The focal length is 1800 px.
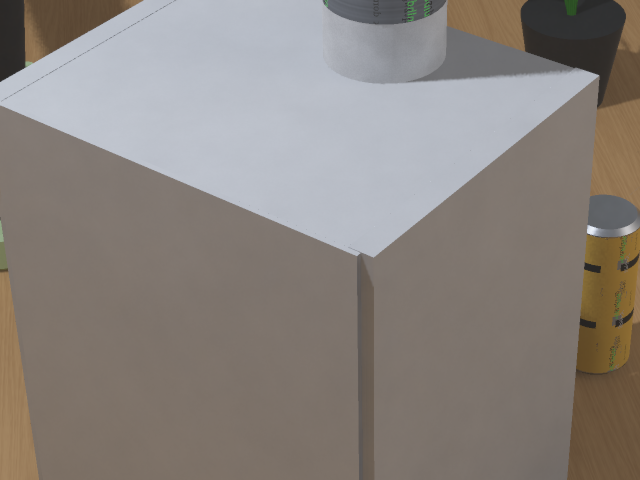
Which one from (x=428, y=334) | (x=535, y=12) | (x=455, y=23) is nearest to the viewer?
(x=428, y=334)

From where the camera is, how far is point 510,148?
3.329ft

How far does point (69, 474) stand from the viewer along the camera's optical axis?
1.219m

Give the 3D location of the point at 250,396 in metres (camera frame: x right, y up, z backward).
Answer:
(-0.041, -0.091, -1.048)

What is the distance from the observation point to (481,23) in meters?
1.819

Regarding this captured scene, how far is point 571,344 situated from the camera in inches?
46.75

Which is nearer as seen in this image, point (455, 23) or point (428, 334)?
point (428, 334)

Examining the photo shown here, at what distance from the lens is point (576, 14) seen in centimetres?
164.8

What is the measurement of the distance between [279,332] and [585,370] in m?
0.420

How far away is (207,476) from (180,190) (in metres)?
0.212

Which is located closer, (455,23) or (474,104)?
(474,104)

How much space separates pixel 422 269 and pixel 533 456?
0.271 meters

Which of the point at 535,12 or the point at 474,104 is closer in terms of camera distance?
the point at 474,104

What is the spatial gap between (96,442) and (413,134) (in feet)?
1.037

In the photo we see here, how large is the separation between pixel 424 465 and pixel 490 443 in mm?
82

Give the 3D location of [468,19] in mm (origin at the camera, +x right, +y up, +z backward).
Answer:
(151, 224, -1826)

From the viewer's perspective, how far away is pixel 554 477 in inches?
49.03

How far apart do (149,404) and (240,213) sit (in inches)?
7.71

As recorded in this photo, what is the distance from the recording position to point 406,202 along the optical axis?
0.970 metres

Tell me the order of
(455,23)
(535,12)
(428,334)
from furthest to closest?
1. (455,23)
2. (535,12)
3. (428,334)

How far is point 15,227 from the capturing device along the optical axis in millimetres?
1116

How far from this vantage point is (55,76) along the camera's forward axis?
1091 millimetres

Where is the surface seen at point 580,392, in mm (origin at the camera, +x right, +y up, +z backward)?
(195, -114, -1344)
